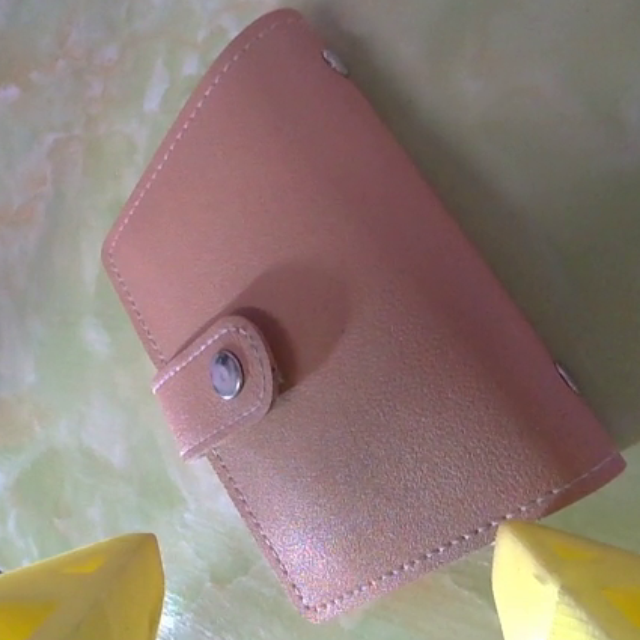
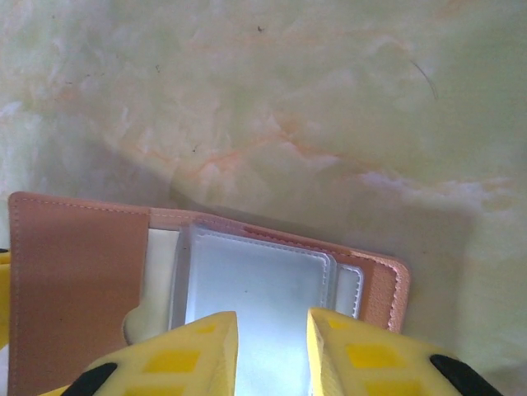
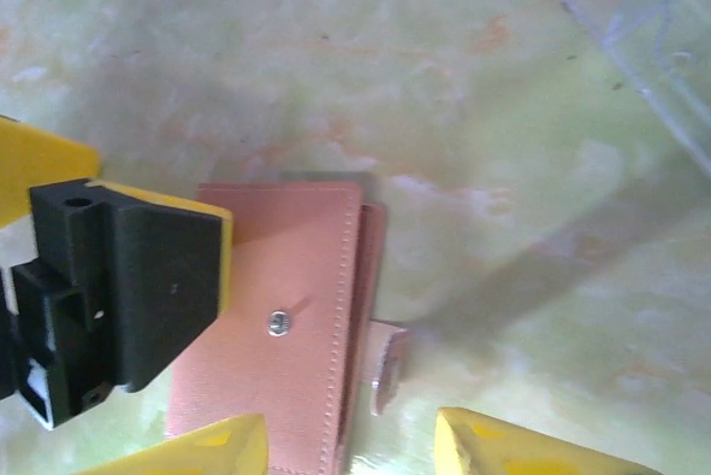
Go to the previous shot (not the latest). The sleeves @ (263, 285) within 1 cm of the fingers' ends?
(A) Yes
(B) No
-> B
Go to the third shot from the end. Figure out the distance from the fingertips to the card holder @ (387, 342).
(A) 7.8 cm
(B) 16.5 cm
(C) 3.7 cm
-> C
